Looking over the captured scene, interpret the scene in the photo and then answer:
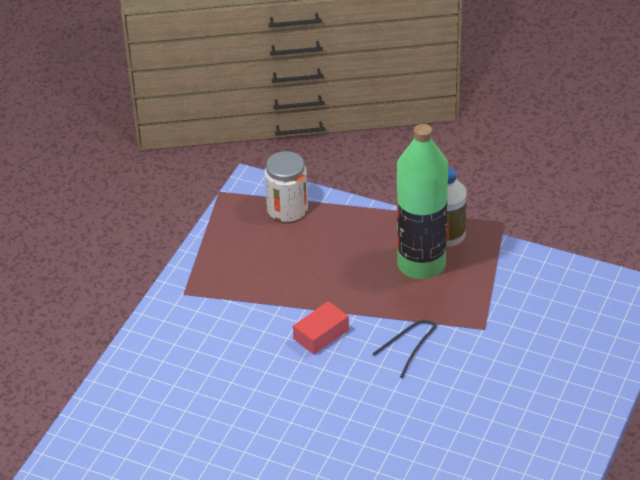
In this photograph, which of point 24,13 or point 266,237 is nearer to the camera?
point 266,237

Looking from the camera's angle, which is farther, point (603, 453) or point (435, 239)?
point (435, 239)

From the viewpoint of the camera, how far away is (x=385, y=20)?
491.6cm

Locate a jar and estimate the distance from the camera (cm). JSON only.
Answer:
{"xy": [286, 186], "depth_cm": 345.5}

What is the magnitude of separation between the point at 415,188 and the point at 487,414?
0.408 meters

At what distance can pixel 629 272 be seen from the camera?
3399mm

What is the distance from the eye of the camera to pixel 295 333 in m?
3.283

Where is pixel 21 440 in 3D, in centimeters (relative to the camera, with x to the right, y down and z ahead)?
(-67.0, 45.0, 425.3)

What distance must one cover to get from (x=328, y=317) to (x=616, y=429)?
532 millimetres

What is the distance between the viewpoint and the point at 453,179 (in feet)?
11.091

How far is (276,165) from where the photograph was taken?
3463 millimetres

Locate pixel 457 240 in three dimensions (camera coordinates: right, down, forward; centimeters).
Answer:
(25.1, 0.1, 345.7)

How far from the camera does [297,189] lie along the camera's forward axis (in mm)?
3469

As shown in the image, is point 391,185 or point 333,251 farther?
point 391,185

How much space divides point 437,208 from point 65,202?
1.767 metres

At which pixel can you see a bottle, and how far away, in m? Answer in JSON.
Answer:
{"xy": [422, 207], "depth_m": 3.283}

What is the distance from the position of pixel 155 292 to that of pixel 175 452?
1.254 ft

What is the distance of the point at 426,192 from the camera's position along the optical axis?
3.260 metres

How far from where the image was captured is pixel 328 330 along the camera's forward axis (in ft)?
10.714
